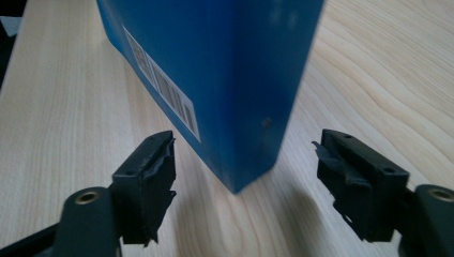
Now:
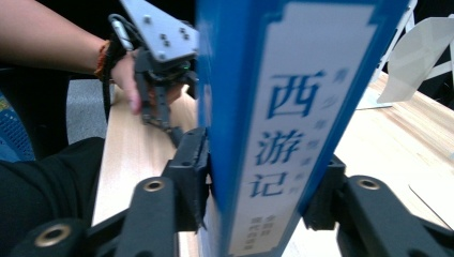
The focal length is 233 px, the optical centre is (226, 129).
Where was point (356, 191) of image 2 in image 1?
on the gripper
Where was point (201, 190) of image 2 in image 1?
on the gripper
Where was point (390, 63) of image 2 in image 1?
out of view
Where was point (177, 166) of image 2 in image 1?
on the gripper
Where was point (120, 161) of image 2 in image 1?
[41, 37]
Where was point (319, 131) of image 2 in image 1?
moved
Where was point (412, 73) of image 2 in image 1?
out of view
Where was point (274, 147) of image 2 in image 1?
moved
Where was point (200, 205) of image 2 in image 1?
on the gripper
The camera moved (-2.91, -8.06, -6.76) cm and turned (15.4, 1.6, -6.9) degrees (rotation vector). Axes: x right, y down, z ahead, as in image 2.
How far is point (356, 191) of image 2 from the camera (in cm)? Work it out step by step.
In image 1: it moves with the camera, so can't triangulate
Depth ≈ 6.5 cm
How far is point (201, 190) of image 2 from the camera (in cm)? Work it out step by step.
In image 1: it moves with the camera, so can't triangulate
Depth ≈ 7.7 cm
